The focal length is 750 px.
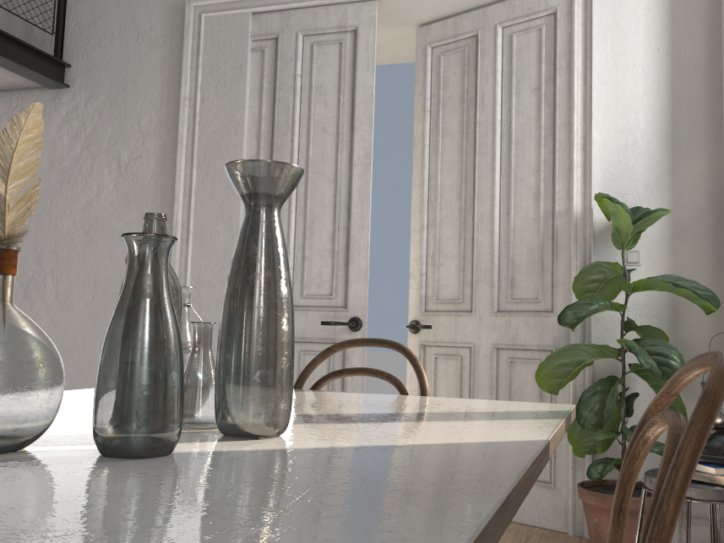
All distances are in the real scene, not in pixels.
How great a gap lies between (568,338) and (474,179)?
1056mm

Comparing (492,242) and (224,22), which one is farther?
(224,22)

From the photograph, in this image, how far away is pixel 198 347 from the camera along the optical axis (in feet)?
3.72

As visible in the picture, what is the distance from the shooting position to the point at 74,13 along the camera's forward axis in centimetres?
488

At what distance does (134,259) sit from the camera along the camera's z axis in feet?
2.87

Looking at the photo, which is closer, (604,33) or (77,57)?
(604,33)

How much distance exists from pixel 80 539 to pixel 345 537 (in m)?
0.18

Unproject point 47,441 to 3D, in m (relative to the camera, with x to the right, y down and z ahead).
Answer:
(-0.40, 0.21, 0.95)

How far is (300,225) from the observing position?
4.26 m

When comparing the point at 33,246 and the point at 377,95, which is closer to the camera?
the point at 33,246

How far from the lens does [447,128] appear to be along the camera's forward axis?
4.35 m

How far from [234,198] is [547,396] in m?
2.07

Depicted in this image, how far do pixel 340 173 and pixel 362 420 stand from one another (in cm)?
304

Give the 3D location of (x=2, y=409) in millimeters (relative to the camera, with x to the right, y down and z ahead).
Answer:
(-386, 148, 817)

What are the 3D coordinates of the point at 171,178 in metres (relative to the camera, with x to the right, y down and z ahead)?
(-1.14, -0.56, 4.52)

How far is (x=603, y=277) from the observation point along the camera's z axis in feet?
11.3

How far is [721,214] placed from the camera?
138 inches

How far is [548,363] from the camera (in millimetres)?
3465

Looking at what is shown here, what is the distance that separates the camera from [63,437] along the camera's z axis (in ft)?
3.26

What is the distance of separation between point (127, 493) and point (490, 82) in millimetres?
3811

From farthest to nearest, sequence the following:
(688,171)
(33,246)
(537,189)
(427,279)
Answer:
(33,246), (427,279), (537,189), (688,171)

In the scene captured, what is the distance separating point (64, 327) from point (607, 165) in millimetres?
3332

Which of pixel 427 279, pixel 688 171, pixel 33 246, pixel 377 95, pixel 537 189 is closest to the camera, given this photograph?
pixel 688 171
